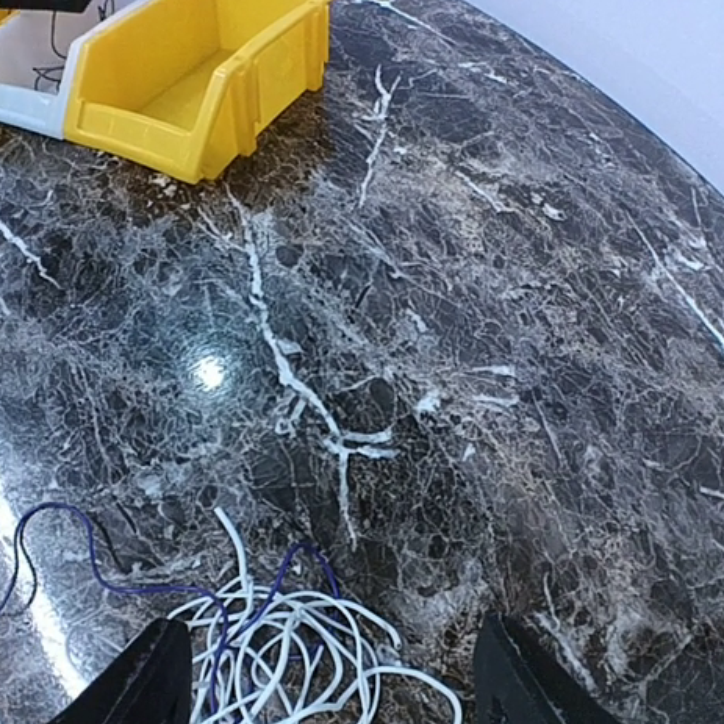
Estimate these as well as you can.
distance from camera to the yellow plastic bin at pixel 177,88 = 36 centimetres
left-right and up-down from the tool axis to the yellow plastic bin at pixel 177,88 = 12 centimetres left; 13 centimetres up
